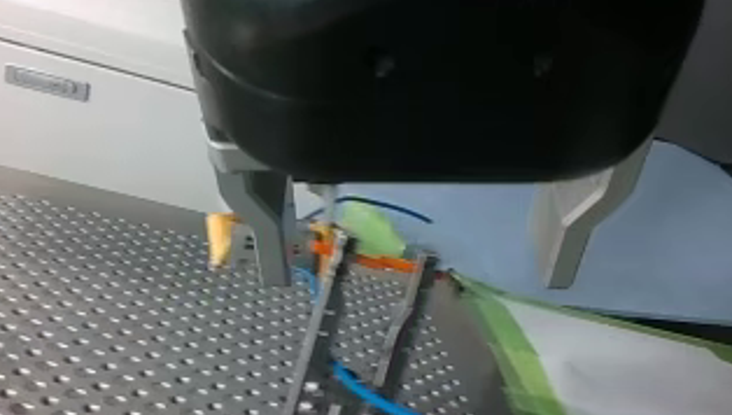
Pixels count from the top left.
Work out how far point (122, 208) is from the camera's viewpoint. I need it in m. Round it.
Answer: 0.62
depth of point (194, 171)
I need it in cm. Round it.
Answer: 109
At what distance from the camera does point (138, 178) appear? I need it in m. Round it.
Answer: 1.09
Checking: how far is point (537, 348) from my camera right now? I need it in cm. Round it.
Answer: 59
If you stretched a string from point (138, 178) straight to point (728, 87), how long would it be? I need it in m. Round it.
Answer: 0.92
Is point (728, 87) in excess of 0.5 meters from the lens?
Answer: yes
